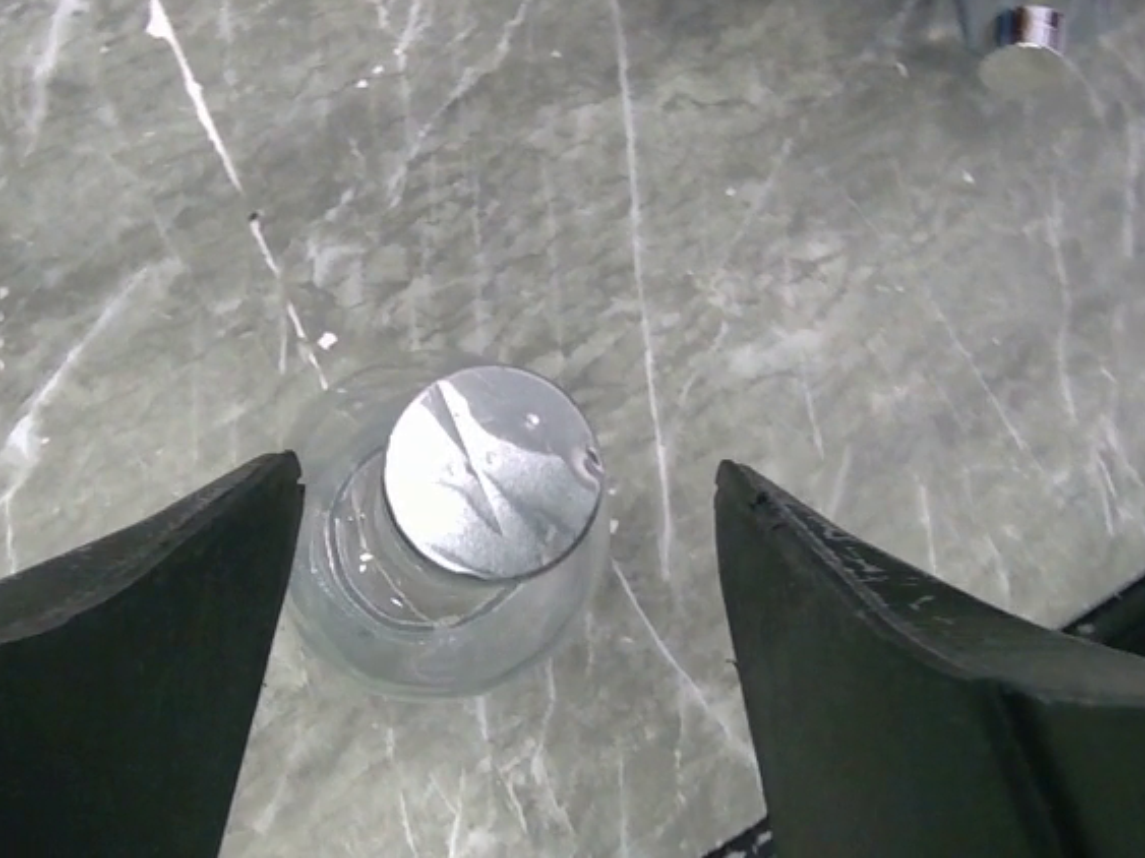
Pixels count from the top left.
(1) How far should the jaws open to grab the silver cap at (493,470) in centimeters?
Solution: Roughly 3.1cm.
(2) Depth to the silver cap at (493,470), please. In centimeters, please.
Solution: Roughly 12.8cm.
